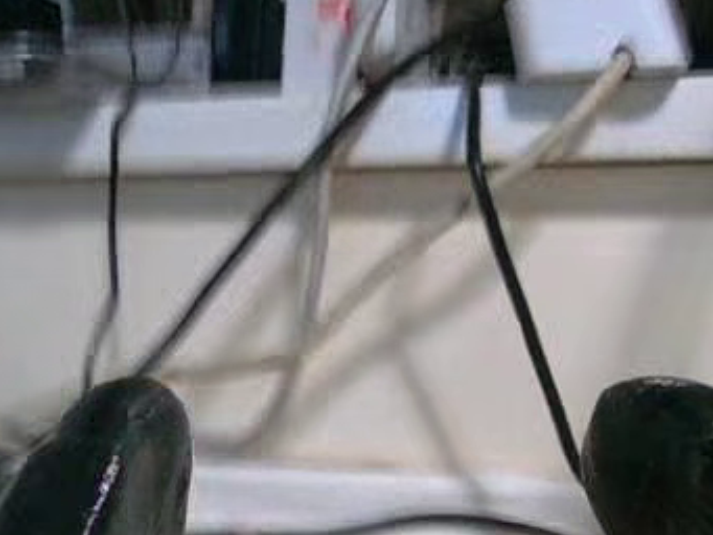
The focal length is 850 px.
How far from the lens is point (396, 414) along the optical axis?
45.6 centimetres

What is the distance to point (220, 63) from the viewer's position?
1.605 ft

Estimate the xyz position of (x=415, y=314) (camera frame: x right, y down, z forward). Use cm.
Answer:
(3.1, 2.5, 44.6)

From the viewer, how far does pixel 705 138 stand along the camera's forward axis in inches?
15.26

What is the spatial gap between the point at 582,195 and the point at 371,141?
108 mm

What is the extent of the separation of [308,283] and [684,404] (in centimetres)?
33.4

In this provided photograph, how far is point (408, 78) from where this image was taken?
1.354ft

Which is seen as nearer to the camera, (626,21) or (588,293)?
(626,21)

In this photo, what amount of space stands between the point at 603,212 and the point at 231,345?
205mm

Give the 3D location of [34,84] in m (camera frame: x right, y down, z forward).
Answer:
(-0.152, -0.086, 0.403)

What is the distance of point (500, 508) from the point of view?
44.2 cm

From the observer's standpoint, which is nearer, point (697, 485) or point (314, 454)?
point (697, 485)

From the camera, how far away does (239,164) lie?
42.5 centimetres

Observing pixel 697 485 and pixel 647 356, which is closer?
pixel 697 485

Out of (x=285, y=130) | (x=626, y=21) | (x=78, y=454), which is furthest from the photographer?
(x=285, y=130)

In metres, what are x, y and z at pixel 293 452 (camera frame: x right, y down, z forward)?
(-0.035, 0.105, 0.470)

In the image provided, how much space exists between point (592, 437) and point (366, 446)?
36.9 cm

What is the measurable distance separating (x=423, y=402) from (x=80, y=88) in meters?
0.237

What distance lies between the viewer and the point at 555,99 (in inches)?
15.16

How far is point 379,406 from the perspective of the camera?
457 millimetres

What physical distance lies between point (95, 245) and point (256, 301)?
3.89 inches

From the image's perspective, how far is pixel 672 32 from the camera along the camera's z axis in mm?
367

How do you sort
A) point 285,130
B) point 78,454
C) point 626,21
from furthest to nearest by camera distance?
point 285,130, point 626,21, point 78,454
